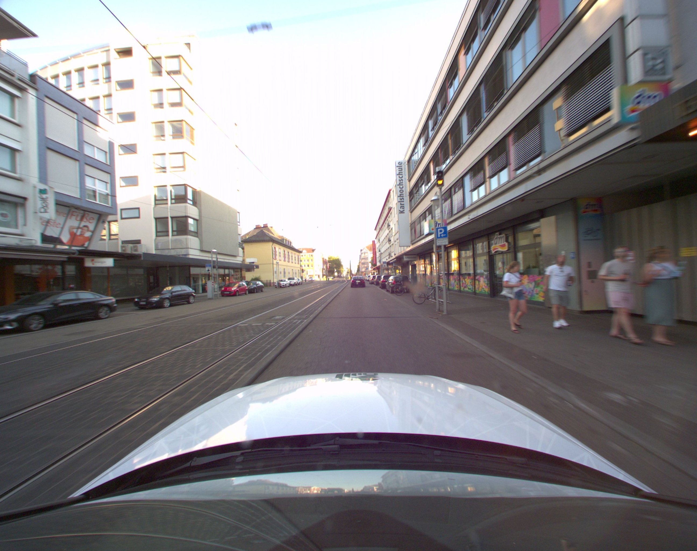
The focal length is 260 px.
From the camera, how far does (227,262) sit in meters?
34.0

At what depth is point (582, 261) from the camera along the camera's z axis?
307 inches

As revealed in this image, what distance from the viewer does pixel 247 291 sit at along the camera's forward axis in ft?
95.7

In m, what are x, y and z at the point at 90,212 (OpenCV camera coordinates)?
(-17.13, -3.92, 16.98)

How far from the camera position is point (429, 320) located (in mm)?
8683

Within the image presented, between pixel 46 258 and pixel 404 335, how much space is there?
17.4 metres

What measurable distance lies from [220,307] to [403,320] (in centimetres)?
1237

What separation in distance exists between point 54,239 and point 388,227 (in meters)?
42.4

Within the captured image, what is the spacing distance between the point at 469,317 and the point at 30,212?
21.4 meters

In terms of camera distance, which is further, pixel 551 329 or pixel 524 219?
pixel 524 219

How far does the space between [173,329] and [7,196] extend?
13.1 meters

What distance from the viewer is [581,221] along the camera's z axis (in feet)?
25.6

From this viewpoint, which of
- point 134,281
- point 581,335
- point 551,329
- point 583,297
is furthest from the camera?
point 134,281

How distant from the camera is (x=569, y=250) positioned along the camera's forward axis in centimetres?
805

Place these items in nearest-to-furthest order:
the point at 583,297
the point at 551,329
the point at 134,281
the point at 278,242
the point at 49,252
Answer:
the point at 551,329 < the point at 583,297 < the point at 49,252 < the point at 134,281 < the point at 278,242

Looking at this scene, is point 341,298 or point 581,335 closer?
point 581,335

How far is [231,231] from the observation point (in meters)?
34.6

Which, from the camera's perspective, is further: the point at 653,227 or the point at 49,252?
the point at 49,252

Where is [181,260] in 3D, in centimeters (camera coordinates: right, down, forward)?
(-1449, -112, 2205)

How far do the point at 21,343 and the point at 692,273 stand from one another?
1778cm

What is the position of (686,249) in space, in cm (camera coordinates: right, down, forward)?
(749, -53, 586)

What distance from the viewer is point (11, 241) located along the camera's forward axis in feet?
42.0

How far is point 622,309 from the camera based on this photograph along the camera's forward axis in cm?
510
